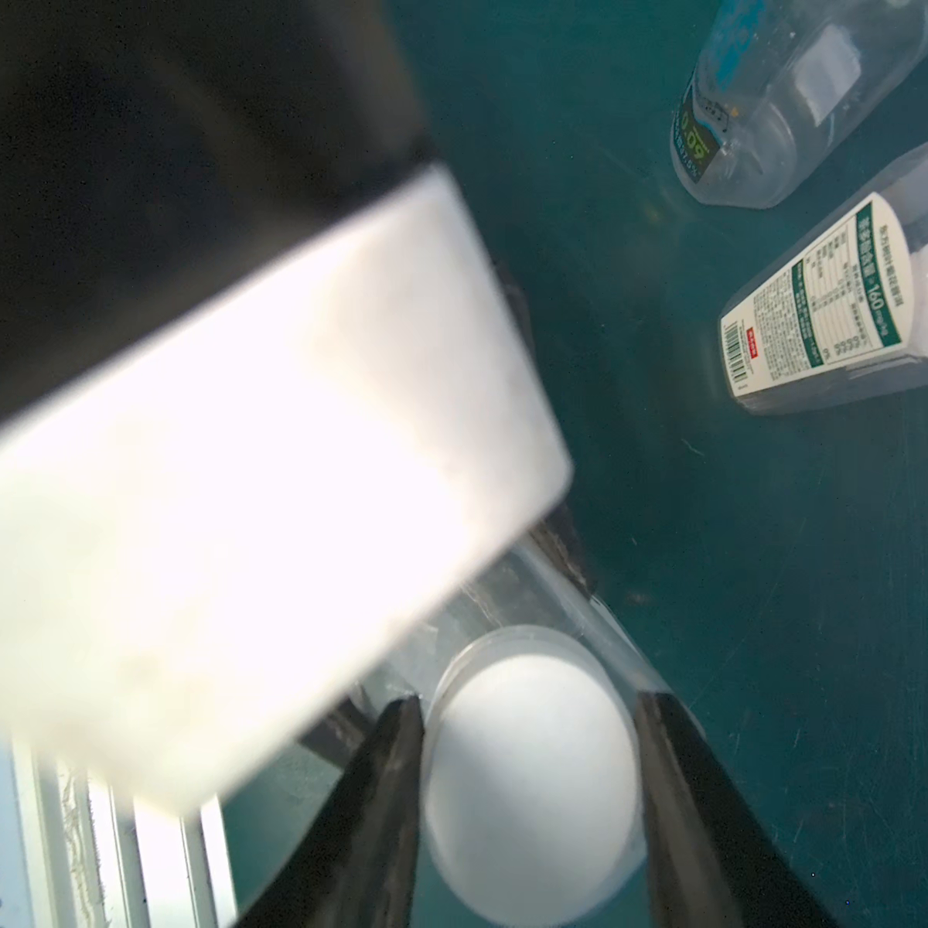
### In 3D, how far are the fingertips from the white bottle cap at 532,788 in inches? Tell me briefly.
The white bottle cap at 532,788 is located 0.4 inches from the end effector's fingertips.

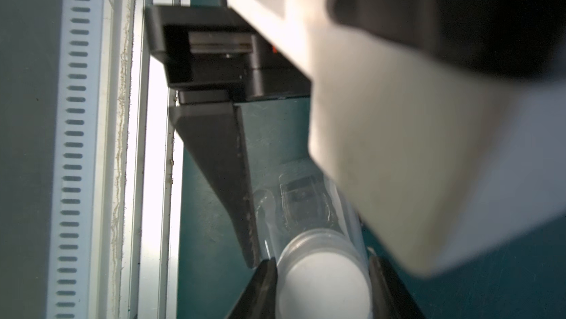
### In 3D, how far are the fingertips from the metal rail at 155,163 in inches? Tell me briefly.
The metal rail at 155,163 is located 9.1 inches from the end effector's fingertips.

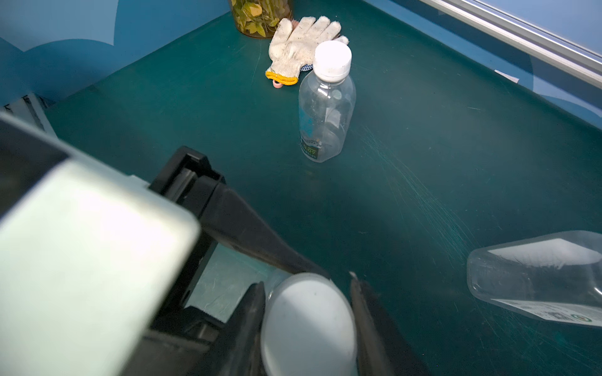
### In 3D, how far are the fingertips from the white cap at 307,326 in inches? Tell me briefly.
The white cap at 307,326 is located 0.5 inches from the end effector's fingertips.

